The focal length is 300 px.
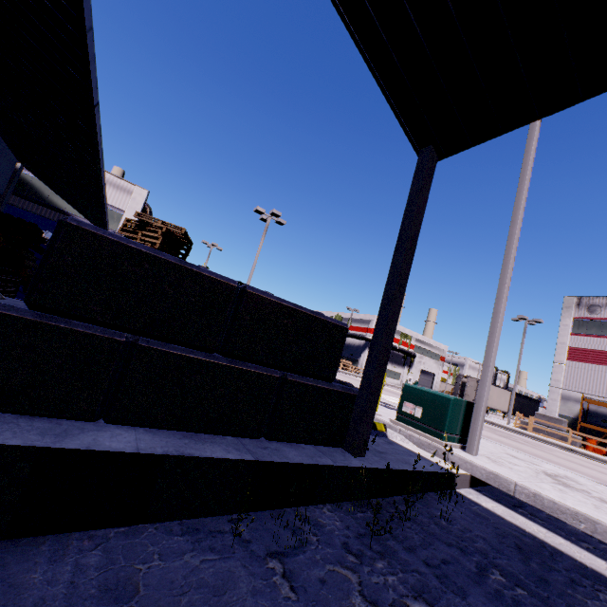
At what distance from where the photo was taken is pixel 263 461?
3.53 metres

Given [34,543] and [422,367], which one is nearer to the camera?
[34,543]

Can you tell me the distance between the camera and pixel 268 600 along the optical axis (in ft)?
7.80

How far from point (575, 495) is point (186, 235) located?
13.4m

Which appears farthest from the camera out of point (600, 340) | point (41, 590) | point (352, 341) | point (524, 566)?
point (352, 341)

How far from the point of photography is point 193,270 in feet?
12.0

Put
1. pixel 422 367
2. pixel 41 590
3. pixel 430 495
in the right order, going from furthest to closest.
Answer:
1. pixel 422 367
2. pixel 430 495
3. pixel 41 590

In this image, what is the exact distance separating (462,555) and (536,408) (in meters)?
48.9

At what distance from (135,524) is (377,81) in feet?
23.1

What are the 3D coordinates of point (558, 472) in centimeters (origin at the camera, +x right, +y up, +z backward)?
(641, -426, -764)

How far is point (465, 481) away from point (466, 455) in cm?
62

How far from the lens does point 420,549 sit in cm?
351

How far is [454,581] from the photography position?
3.10 metres

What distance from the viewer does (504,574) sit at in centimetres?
341

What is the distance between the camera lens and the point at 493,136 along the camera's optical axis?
4.93 meters

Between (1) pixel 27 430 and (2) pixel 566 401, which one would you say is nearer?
(1) pixel 27 430

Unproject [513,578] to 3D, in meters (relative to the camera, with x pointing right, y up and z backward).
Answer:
(2.34, -3.06, -3.38)

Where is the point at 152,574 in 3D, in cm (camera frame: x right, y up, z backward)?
(-118, -212, -237)

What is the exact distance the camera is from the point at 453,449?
661cm

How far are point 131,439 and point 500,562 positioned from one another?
14.6ft

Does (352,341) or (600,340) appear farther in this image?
(352,341)

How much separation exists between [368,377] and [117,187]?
87.7 feet

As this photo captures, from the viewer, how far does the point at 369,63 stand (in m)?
5.14
